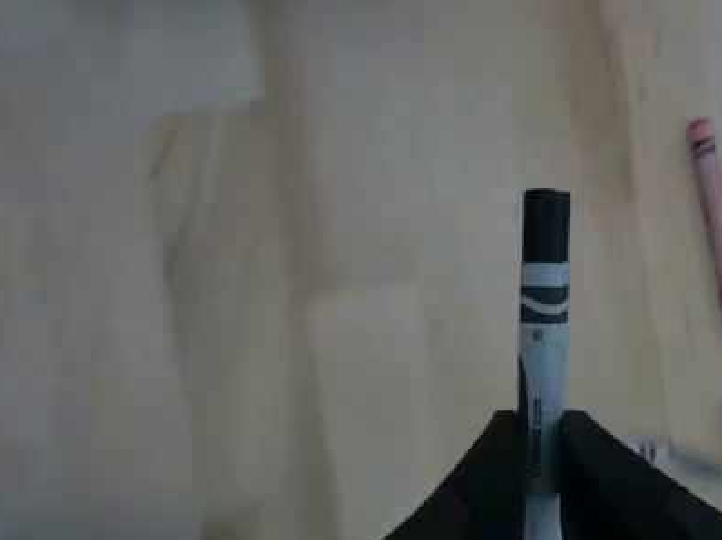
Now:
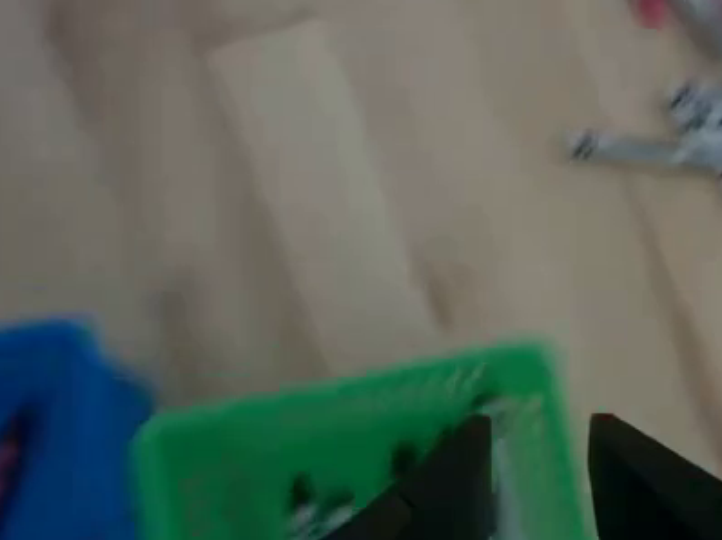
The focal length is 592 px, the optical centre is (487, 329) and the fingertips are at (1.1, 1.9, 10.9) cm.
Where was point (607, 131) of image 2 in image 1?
[665, 447]
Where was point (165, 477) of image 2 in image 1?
out of view
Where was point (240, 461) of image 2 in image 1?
out of view
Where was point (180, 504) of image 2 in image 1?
out of view
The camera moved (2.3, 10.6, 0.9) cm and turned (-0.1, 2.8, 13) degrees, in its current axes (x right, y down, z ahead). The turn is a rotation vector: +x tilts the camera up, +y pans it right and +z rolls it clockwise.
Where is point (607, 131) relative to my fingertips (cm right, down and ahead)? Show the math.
In image 1: (665, 447)
Lens distortion: small
With the camera's turn undone = (665, 447) rotated by (0.1, -2.8, -13) degrees = (655, 405)
Disparity in y = 405 - 131 = 274 px
Pixels from centre = 405 - 329 = 76 px
Depth = (focal length * move down - pixels from centre * move ahead) / disparity = (592 * 10.6 - 76 * 0.9) / 274 = (6275.2 - 68.4) / 274 = 6206.8 / 274 = 22.7 cm
Right of the camera = (x - centre x) * depth / focal length = (607 - 487) * 22.7 / 592 = 4.6 cm
Down from the camera = (y - centre y) * depth / focal length = (131 - 329) * 22.7 / 592 = -7.6 cm
Offset = (right, down, depth) - fingertips = (4.6, -7.6, 22.7) - (1.1, 1.9, 10.9) = (3.5, -9.5, 11.8) cm
Would the fingertips close on that exact spot? no
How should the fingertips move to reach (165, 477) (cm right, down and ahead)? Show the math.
In image 1: out of view, so can't triangulate
Estimated depth ~ 15.4 cm
Right of the camera = (x - centre x) * depth / focal length = (165 - 487) * 15.4 / 592 = -8.4 cm
Down from the camera = (y - centre y) * depth / focal length = (477 - 329) * 15.4 / 592 = 3.9 cm
Offset = (right, down, depth) - fingertips = (-8.4, 3.9, 15.4) - (1.1, 1.9, 10.9) = (-9.5, 2.0, 4.5) cm
Would the fingertips close on that exact spot? no
